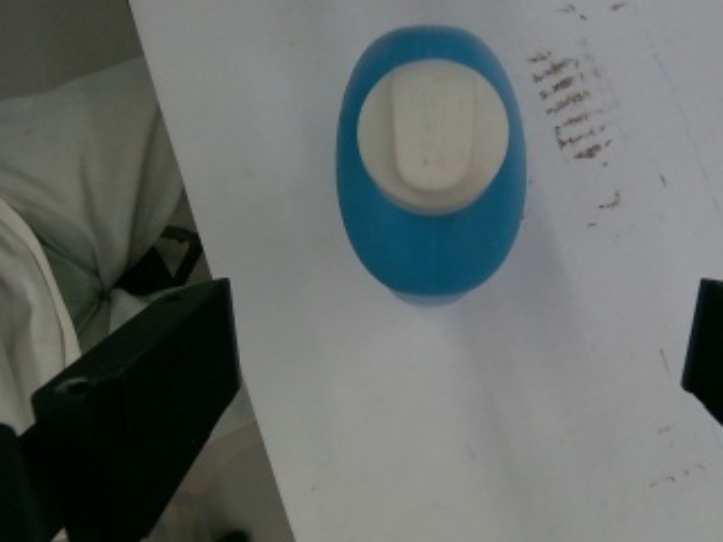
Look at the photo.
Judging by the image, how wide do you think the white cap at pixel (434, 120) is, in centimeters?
Best guess: 3.2 cm.
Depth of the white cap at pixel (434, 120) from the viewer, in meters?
0.098 m.
